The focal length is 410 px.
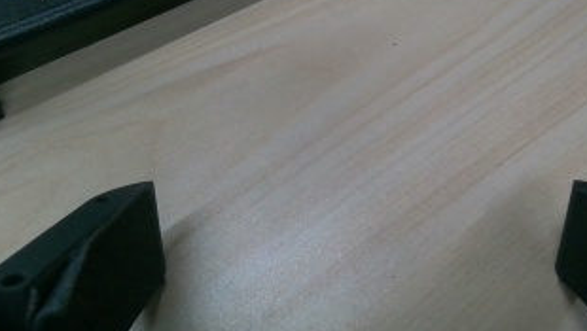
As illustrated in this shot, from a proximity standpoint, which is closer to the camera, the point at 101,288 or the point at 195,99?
the point at 101,288

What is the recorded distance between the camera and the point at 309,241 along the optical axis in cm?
12.3

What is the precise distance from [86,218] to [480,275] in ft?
0.334

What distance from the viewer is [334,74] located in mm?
148

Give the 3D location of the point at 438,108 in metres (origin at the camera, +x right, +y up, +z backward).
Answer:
(0.051, 0.020, -0.141)

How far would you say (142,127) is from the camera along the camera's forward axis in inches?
5.54

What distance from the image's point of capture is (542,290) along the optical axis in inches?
4.41

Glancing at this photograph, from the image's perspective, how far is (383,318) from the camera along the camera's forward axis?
11.2 cm

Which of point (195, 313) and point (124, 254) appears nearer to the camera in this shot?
point (124, 254)

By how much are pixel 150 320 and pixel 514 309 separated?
100mm

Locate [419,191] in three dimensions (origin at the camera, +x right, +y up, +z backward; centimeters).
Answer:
(4.0, -0.8, -12.8)

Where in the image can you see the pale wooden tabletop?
[409,112]

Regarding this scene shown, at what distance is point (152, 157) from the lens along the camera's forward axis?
5.43 inches

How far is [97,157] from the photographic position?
0.456 ft

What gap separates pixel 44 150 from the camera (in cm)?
14.1

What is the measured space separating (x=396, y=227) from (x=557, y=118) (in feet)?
0.233

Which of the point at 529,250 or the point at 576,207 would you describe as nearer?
the point at 576,207

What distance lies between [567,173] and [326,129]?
0.261ft
